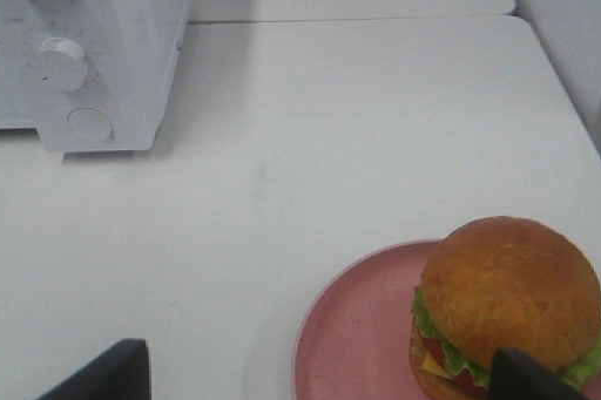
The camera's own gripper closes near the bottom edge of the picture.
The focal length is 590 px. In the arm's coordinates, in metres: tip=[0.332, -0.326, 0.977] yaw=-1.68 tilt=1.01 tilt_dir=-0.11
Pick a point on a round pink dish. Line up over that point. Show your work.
Round pink dish: at (359, 381)
Going straight down, the gripper lands: below the picture
Gap right in the picture ≈ 0.027 m
Gap up in the picture ≈ 0.100 m
Picture right, in the arm's axes = (cos(yaw), sin(yaw)) = (cos(-1.68), sin(-1.68)) = (-0.109, -0.994)
Picture up, in the arm's axes = (-sin(yaw), cos(yaw)) = (0.994, -0.109)
Move = gap right * picture right + gap up * picture up = 0.027 * (-0.109, -0.994) + 0.100 * (0.994, -0.109) = (0.096, -0.038) m
New position = tip + move = (0.332, -0.326) + (0.096, -0.038) = (0.428, -0.364) m
Distance to move = sqrt(0.096^2 + (-0.038)^2) = 0.103 m
Lined up before moving (within 0.02 m)? 0.103 >= 0.02, so no
